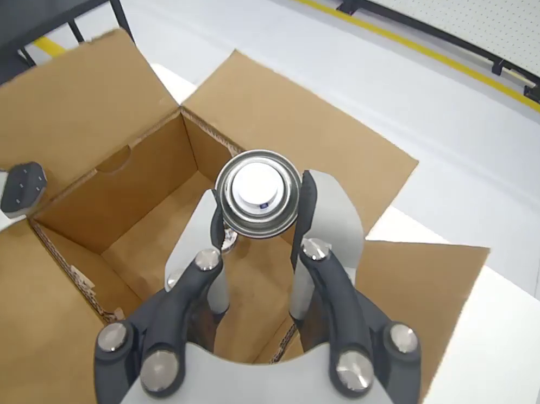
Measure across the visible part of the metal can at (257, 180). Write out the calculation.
Physical size ~ 4.1 cm
Endpoints: (257, 149), (257, 238)
Size in pixels = 238 - 149 = 89 px
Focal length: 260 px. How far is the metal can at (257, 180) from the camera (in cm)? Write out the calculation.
Distance = focal length * physical size / size in pixels = 260 * 4.1 / 89 = 12.0 cm
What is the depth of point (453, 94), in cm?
164.6
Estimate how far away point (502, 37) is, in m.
1.621
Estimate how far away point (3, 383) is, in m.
0.195
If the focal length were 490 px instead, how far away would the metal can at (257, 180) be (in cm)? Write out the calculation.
Distance = focal length * physical size / size in pixels = 490 * 4.1 / 89 = 22.6 cm
